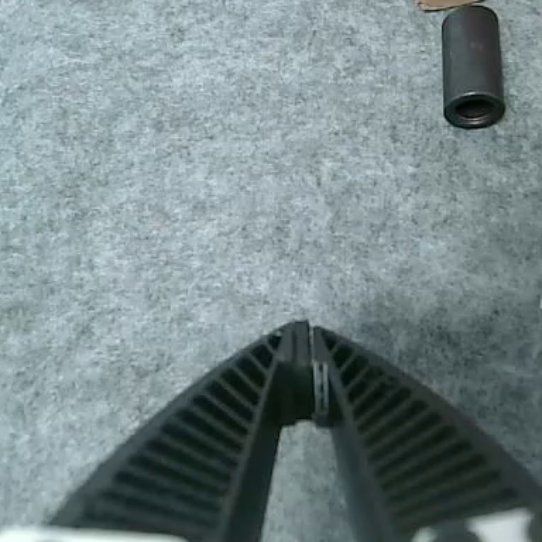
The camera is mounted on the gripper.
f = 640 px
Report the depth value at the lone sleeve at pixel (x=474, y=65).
Roughly 19.0 cm
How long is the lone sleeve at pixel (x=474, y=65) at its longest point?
Roughly 3.8 cm
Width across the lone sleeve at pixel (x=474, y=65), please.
Roughly 1.8 cm
